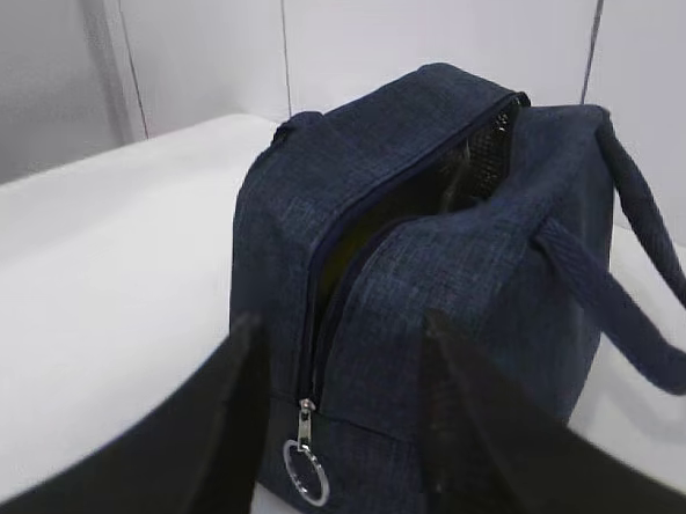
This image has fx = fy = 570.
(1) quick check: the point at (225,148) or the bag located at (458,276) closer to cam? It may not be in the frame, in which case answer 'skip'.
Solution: the bag located at (458,276)
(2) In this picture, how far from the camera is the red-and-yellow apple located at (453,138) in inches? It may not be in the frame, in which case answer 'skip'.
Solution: skip
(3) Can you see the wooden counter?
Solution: no
